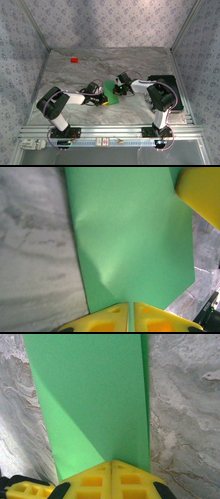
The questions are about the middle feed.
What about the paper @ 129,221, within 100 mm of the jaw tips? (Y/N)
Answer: Y
